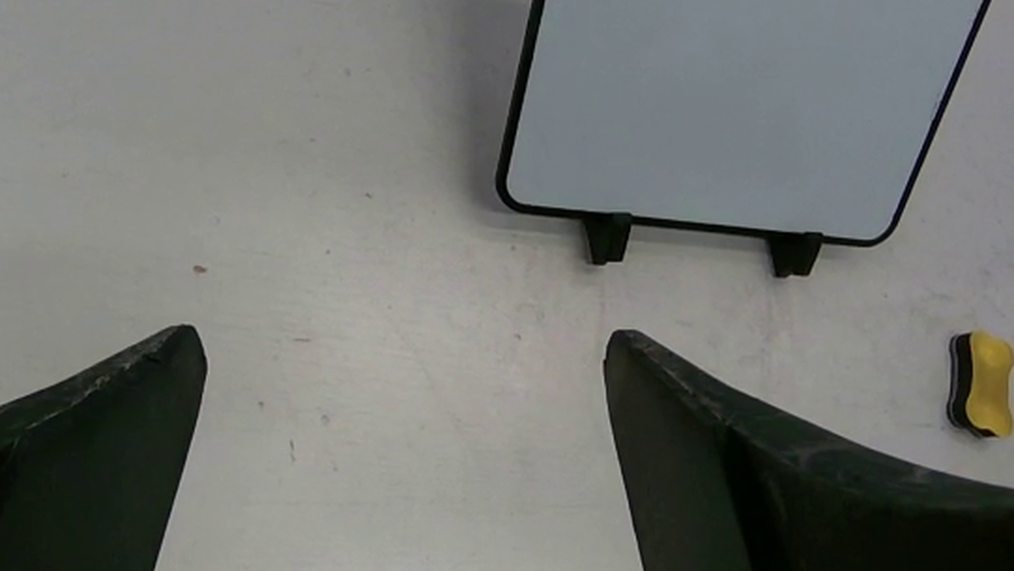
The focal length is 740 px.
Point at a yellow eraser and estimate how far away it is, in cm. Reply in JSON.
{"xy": [985, 358], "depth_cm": 52.1}
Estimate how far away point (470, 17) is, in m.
0.49
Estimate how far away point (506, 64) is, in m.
0.49
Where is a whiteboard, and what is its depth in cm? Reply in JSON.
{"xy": [754, 25], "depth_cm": 42.6}
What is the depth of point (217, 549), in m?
0.36
